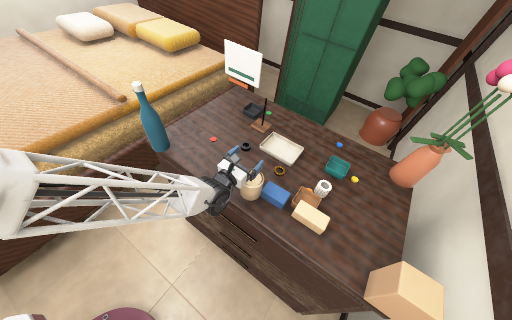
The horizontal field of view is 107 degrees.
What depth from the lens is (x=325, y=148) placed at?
974 mm

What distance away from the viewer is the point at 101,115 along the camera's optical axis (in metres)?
1.231

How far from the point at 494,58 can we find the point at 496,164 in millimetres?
1056

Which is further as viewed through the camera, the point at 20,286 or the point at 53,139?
the point at 20,286

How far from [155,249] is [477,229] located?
5.716 ft

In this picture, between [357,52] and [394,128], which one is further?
[394,128]

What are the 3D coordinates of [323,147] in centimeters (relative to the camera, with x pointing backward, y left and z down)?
(-97.7, -34.3, -6.4)

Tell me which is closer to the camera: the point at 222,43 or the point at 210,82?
the point at 210,82

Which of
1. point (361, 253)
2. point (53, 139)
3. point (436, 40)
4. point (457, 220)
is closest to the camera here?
point (361, 253)

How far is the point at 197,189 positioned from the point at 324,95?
2091 millimetres

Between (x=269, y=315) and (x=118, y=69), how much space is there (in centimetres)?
217.0

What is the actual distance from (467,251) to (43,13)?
174.03 inches

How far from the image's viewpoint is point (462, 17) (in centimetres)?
188.7

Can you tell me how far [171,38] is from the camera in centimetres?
176.5

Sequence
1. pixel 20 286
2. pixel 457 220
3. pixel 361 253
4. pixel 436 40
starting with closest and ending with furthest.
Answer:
pixel 361 253 < pixel 457 220 < pixel 20 286 < pixel 436 40

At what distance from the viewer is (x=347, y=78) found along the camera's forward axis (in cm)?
212.7

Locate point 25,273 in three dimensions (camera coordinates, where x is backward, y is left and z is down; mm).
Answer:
(-1241, 1488, 733)

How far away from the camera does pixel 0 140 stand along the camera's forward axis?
1023mm

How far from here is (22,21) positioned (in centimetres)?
232.2

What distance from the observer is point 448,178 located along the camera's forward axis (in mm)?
1023

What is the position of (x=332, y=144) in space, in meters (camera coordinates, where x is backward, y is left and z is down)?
(-0.998, -0.397, -0.080)

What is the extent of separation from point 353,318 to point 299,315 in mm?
327

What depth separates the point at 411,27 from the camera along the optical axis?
6.944 feet
